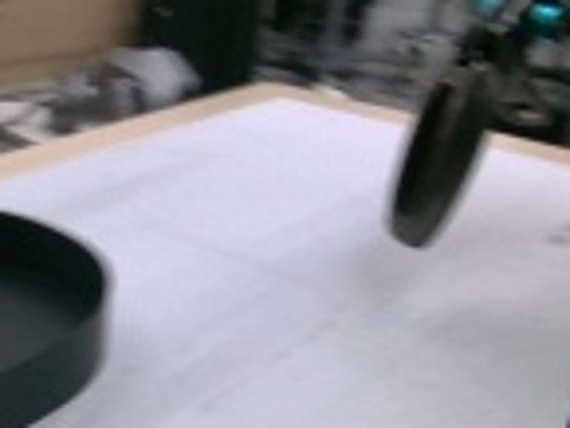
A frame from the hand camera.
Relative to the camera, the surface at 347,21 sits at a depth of 389.4 cm.
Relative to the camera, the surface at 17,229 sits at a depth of 39.8 cm.
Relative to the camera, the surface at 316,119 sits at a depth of 73.9 cm.
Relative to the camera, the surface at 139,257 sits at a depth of 44.8 cm.
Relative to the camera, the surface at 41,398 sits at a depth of 29.9 cm.
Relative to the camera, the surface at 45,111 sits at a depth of 270.2 cm.
